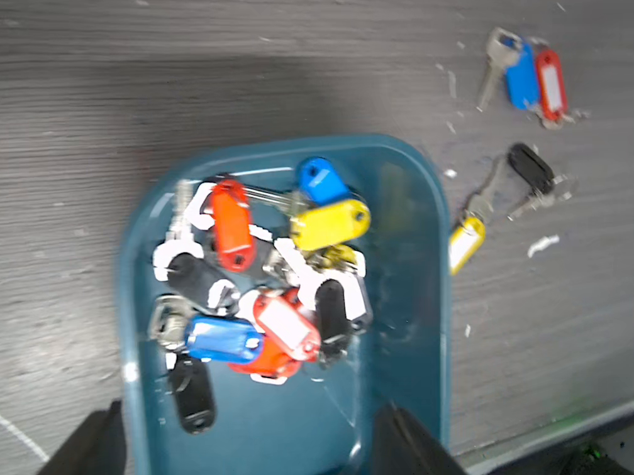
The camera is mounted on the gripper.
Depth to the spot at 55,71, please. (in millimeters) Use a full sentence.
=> From the lens, the spot at 55,71 is about 180 millimeters away.
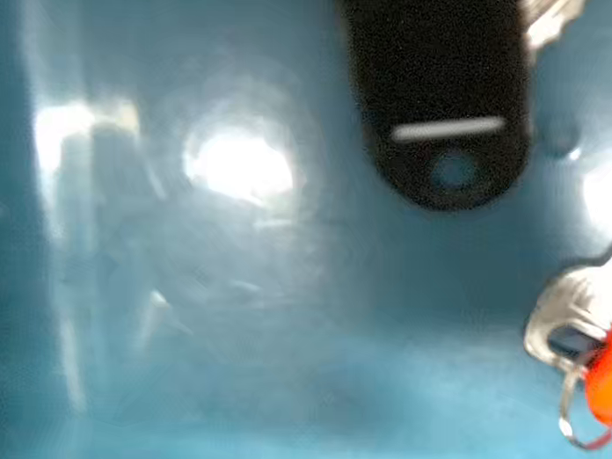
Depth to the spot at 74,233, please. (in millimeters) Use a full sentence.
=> From the lens, the spot at 74,233 is about 97 millimeters away.
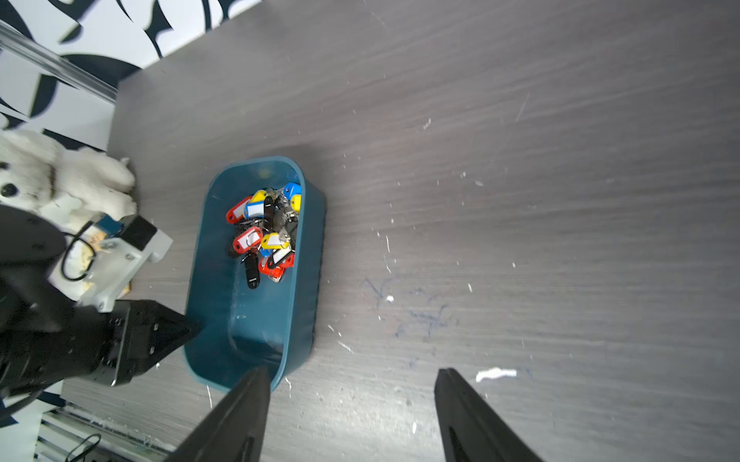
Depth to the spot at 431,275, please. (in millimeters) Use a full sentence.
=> From the lens, the spot at 431,275 is about 268 millimeters away.
